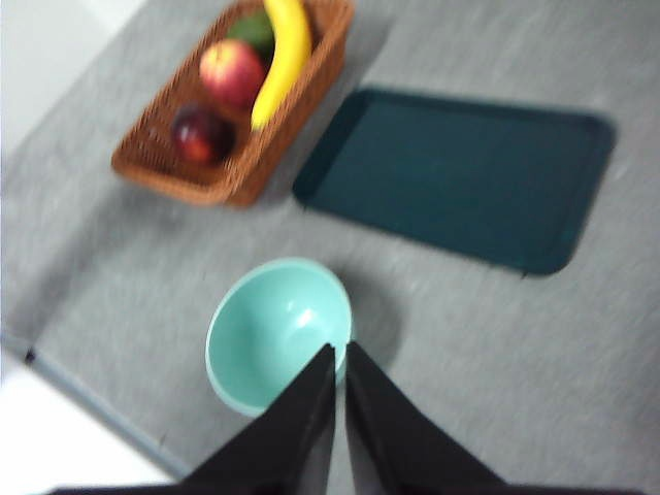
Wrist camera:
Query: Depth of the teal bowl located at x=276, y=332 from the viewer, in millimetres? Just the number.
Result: 398
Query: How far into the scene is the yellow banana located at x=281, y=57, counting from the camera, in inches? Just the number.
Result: 20.2
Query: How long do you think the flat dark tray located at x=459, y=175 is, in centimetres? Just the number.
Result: 27.0
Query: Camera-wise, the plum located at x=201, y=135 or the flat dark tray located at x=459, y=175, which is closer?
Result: flat dark tray
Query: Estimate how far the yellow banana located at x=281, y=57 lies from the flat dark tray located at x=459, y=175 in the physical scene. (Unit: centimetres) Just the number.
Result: 24.3
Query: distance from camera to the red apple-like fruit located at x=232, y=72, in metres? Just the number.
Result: 0.517
